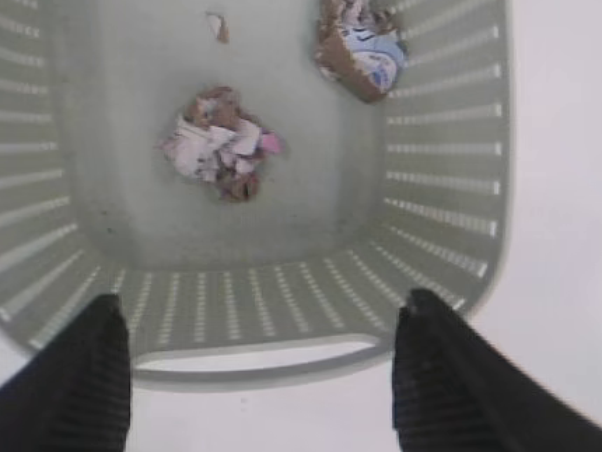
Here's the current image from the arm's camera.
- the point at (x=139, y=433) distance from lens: 0.28m
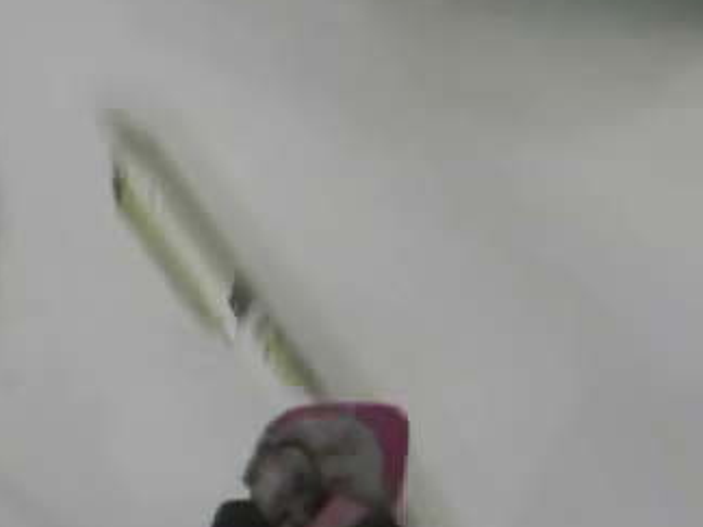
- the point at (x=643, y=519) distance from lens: 0.28m
